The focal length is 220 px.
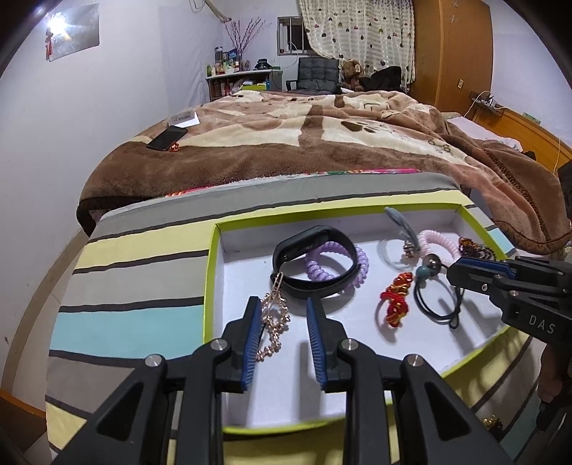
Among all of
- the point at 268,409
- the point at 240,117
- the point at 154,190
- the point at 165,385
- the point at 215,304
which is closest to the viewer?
the point at 165,385

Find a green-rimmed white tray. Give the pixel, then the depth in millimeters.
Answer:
(212, 286), 137 millimeters

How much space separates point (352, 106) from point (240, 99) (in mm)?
632

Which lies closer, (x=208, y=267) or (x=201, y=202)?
(x=208, y=267)

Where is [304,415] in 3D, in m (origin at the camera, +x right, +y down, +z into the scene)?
(0.012, 0.098, 0.099)

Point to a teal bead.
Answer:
[423,272]

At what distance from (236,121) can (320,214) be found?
705 millimetres

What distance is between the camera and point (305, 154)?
48.9 centimetres

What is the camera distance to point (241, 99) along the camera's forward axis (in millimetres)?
1045

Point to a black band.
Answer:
[321, 288]

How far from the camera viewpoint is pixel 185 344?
133 mm

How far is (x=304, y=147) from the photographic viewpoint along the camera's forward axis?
53.1 centimetres

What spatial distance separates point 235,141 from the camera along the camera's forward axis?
584mm

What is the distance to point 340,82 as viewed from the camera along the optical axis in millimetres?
1787

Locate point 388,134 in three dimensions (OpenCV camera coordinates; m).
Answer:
(0.359, -0.379, 0.616)

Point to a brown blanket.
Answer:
(304, 143)

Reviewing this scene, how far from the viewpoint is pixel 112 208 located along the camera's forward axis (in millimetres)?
477

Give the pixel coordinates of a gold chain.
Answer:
(272,323)

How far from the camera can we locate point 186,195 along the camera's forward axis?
0.260m

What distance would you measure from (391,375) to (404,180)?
305mm

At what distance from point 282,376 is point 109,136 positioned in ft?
5.239

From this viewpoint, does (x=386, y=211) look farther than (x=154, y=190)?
No

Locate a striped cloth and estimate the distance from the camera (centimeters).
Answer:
(132,278), 17.1 centimeters
